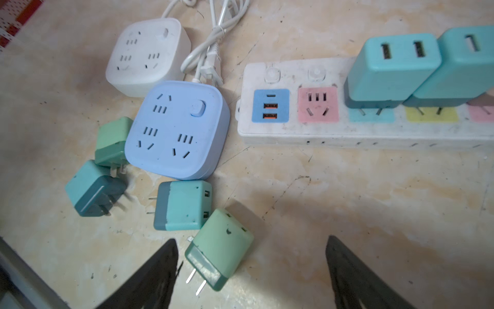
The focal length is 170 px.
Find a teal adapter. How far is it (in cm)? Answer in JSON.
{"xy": [397, 61], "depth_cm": 10.5}
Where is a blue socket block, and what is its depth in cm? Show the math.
Position in the image: (271, 100)
Opposite edges: (253, 105), (289, 105)
Size in the image = 289 - 253 = 36 px
Real size ≈ 3.4 cm
Depth = focal length * real size / size in the image = 170 * 3.4 / 36 = 16.1 cm
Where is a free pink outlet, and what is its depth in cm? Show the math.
Position in the image: (318, 100)
Opposite edges: (297, 104), (337, 104)
Size in the image = 337 - 297 = 40 px
Real size ≈ 3.4 cm
Depth = focal length * real size / size in the image = 170 * 3.4 / 40 = 14.4 cm
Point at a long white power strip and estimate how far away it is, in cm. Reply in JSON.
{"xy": [319, 121], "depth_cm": 15.0}
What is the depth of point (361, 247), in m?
0.143
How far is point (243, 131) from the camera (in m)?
0.161
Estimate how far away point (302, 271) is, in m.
0.146
